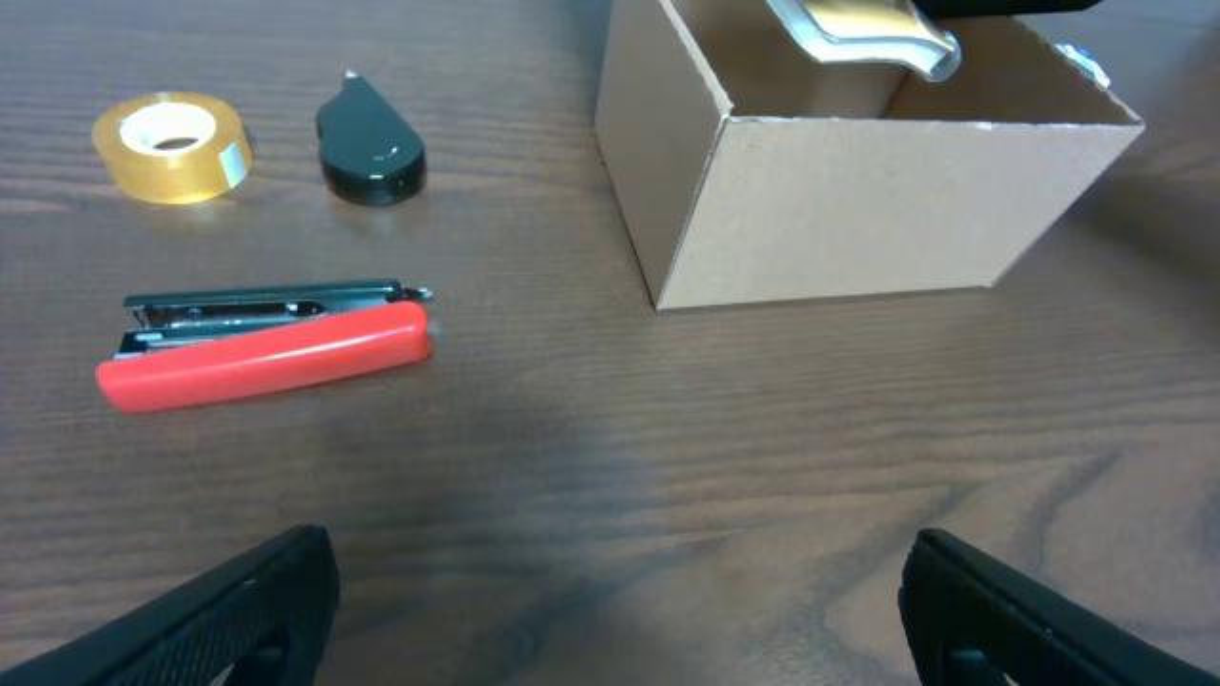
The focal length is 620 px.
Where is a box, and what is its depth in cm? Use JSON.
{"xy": [820, 180], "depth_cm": 22.6}
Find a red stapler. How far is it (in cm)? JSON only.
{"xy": [222, 343], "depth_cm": 20.7}
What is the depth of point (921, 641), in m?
0.090
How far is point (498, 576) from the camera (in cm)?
19.9
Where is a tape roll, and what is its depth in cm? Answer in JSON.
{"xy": [172, 145], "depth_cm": 26.7}
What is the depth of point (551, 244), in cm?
29.0
